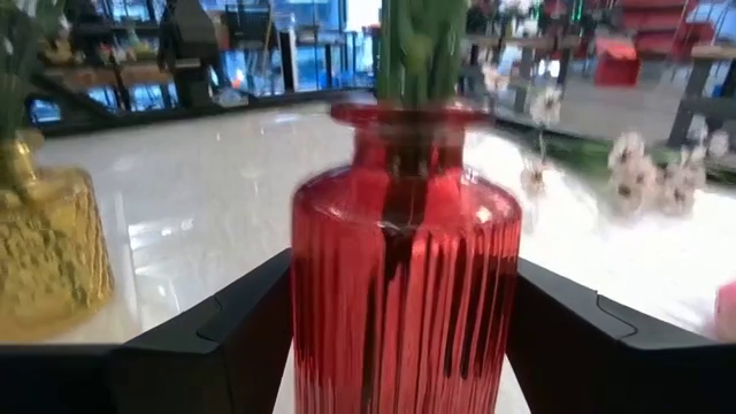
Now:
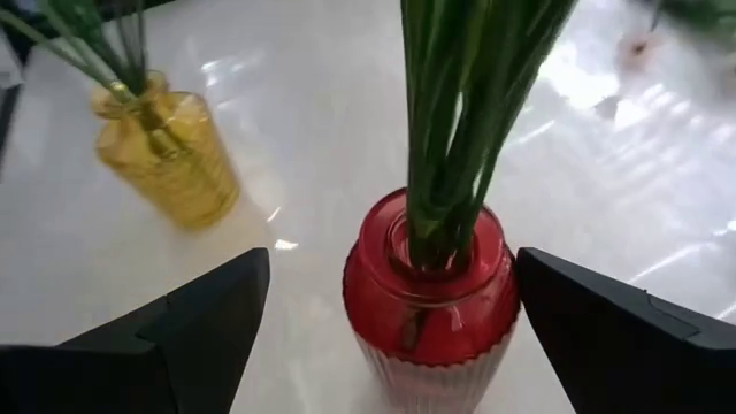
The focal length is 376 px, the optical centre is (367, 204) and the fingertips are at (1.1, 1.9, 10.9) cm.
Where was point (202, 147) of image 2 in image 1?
[66, 220]
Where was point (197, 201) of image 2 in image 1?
[41, 293]
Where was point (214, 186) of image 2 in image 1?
[71, 274]
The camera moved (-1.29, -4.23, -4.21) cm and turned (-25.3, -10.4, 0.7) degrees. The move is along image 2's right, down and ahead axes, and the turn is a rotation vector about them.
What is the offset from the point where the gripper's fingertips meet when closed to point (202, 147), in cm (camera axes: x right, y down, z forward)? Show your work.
In image 1: (66, 220)
Lens distortion: small
Without the rotation = (66, 220) rotated by (25.3, 10.4, -0.7) degrees = (147, 57)
Disparity in y = 57 − 147 = -90 px
Pixels from centre = 57 − 204 = -147 px
Depth = (focal length × move down − pixels from centre × move ahead) / disparity = (376 × (-4.23) − (-147) × (-4.21)) / (-90) = (-1590.48 − 618.87) / (-90) = -2209.35 / (-90) = 24.5 cm
Right of the camera = (x − centre x) × depth / focal length = (202 − 367) × 24.5 / 376 = -10.8 cm
Down from the camera = (y − centre y) × depth / focal length = (147 − 204) × 24.5 / 376 = -3.7 cm
Offset = (right, down, depth) − fingertips = (-10.8, -3.7, 24.5) − (1.1, 1.9, 10.9) = (-11.9, -5.6, 13.6) cm
Would closing now pinch that exact spot? no
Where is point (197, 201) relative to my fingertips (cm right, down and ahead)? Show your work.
In image 1: (41, 293)
Lens distortion: small
Without the rotation = (41, 293) rotated by (25.3, 10.4, -0.7) degrees = (147, 126)
Disparity in y = 126 − 201 = -75 px
Pixels from centre = 126 − 204 = -78 px
Depth = (focal length × move down − pixels from centre × move ahead) / disparity = (376 × (-4.23) − (-78) × (-4.21)) / (-75) = (-1590.48 − 328.38) / (-75) = -1918.86 / (-75) = 25.6 cm
Right of the camera = (x − centre x) × depth / focal length = (197 − 367) × 25.6 / 376 = -11.6 cm
Down from the camera = (y − centre y) × depth / focal length = (201 − 204) × 25.6 / 376 = -0.2 cm
Offset = (right, down, depth) − fingertips = (-11.6, -0.2, 25.6) − (1.1, 1.9, 10.9) = (-12.7, -2.1, 14.7) cm
Would closing now pinch that exact spot? no
